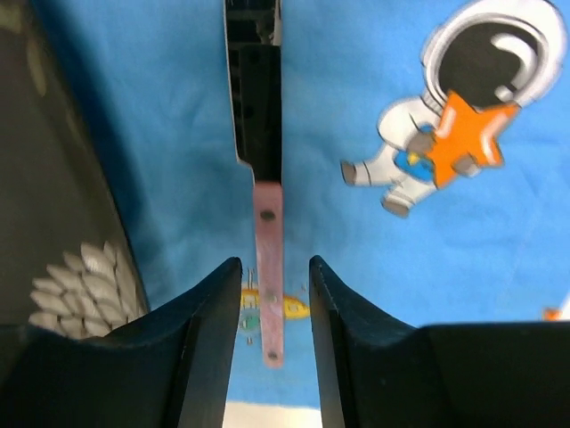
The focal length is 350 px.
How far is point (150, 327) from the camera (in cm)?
7.6
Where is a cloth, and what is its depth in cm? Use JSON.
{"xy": [474, 250], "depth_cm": 14.9}
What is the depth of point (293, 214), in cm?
14.5
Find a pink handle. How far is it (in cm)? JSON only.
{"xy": [268, 193], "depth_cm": 13.8}
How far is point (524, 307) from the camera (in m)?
0.166
